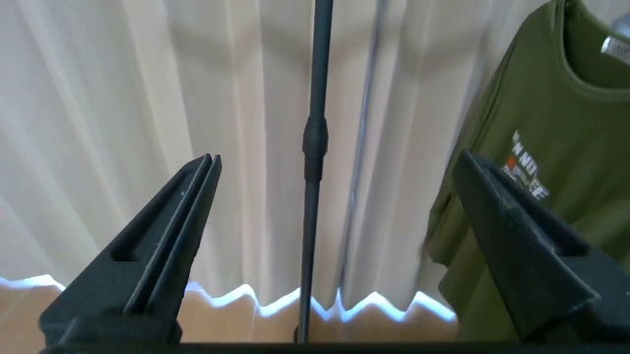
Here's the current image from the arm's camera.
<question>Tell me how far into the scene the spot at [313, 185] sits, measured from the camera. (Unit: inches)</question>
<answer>19</answer>
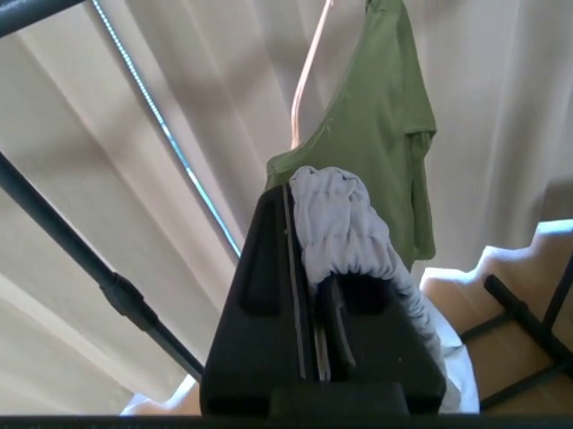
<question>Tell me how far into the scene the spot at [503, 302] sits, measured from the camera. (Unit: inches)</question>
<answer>44</answer>
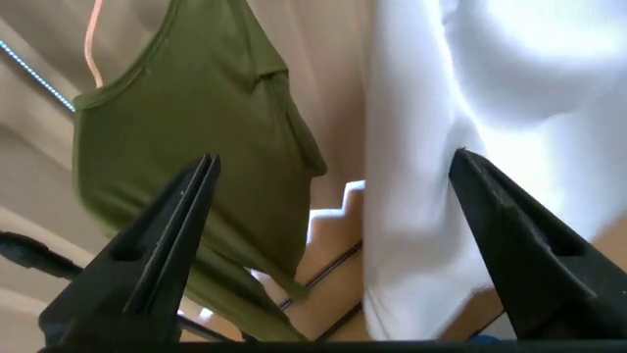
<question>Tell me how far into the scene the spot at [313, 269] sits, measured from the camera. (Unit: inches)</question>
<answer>45</answer>
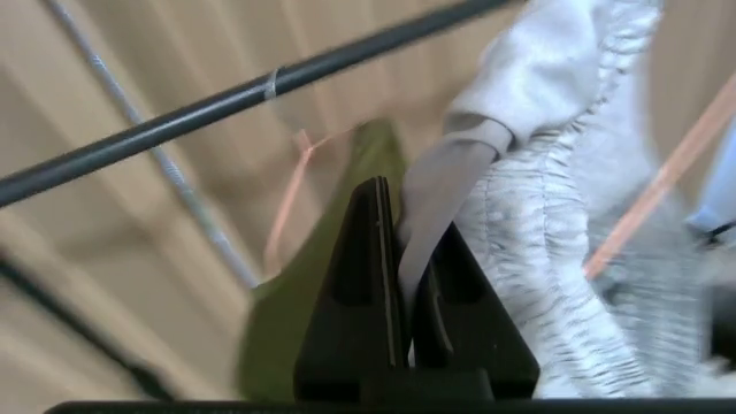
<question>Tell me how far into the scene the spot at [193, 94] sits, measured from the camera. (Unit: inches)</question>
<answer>17</answer>
